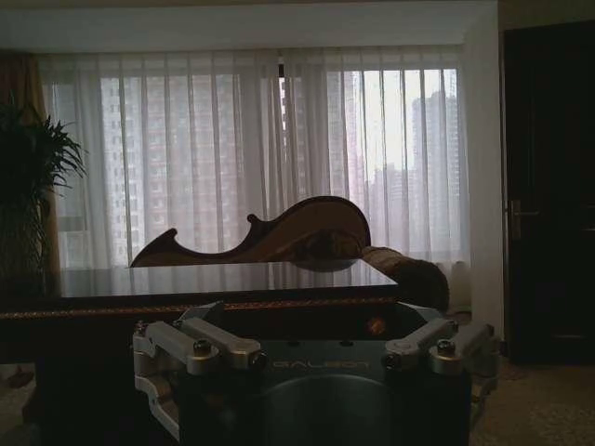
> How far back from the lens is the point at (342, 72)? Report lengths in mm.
3063 millimetres
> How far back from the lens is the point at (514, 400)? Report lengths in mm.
1792 millimetres
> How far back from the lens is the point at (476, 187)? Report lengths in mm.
2513 millimetres
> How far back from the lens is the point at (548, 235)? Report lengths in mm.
2093 millimetres
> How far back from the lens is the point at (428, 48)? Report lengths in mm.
3080 millimetres
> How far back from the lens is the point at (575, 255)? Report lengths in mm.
2075 millimetres
